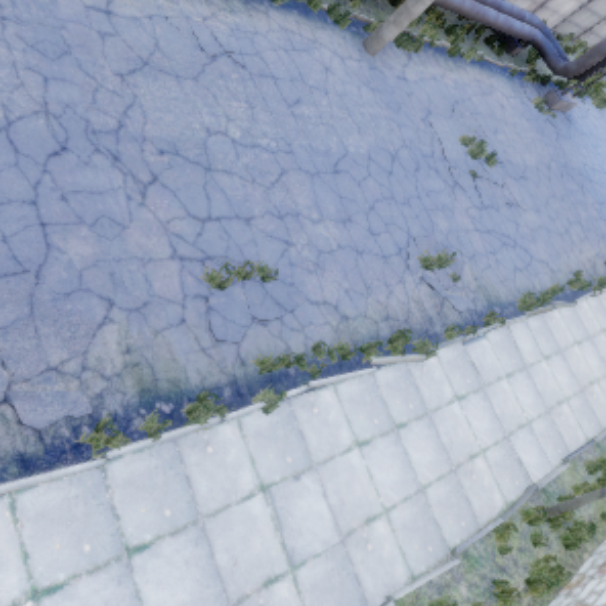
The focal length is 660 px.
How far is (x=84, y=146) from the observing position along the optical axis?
30.7 ft

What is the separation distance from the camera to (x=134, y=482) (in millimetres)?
7918

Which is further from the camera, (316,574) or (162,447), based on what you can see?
(316,574)

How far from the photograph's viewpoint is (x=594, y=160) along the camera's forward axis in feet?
82.6

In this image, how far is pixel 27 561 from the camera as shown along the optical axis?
692cm

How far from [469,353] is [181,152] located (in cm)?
703

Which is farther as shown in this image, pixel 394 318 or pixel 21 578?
pixel 394 318

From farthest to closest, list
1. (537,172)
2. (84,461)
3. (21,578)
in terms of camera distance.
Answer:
(537,172) > (84,461) > (21,578)

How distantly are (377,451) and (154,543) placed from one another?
4.02 meters

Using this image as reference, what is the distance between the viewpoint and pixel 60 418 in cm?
757

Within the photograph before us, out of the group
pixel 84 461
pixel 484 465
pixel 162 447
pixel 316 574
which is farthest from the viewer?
pixel 484 465

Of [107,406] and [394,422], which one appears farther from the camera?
[394,422]

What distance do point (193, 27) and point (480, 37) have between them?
48.0 ft

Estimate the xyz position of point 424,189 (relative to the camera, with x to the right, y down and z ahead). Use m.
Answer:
(2.92, -2.77, 15.26)

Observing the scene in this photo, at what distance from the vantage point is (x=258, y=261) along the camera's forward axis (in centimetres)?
1069

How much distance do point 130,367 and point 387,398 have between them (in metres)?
4.67

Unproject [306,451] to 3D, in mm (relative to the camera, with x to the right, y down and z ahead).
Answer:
(64, 2037, 9718)

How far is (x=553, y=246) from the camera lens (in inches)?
736

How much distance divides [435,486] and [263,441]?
3463 millimetres

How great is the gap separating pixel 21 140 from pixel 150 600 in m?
5.87

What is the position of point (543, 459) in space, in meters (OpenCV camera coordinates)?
(4.83, 3.03, 13.47)

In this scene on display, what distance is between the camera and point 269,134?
40.3 ft

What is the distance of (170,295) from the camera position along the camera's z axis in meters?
9.29
